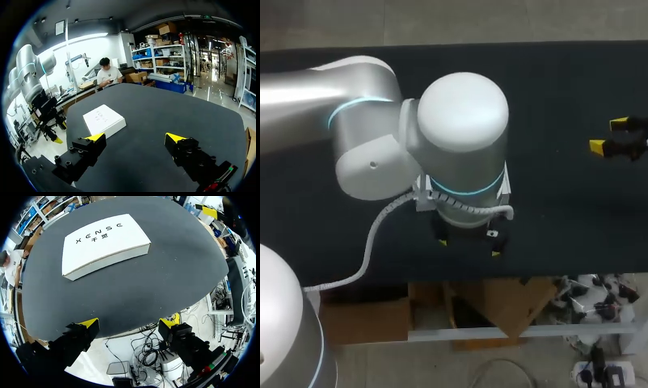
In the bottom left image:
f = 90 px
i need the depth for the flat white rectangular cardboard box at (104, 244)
Measured from the camera, the flat white rectangular cardboard box at (104, 244) is 145 mm away.
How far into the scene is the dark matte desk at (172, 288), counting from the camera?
Judging by eye, the dark matte desk at (172, 288) is 170 mm from the camera.
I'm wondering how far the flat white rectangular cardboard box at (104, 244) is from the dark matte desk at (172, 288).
The distance of the dark matte desk at (172, 288) from the flat white rectangular cardboard box at (104, 244) is about 170 mm.
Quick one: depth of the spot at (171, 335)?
In camera coordinates, the spot at (171, 335) has a depth of 65 mm.
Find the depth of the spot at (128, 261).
Along the camera's viewing axis, the spot at (128, 261) is 181 mm out.
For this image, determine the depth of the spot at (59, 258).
The depth of the spot at (59, 258) is 187 mm.
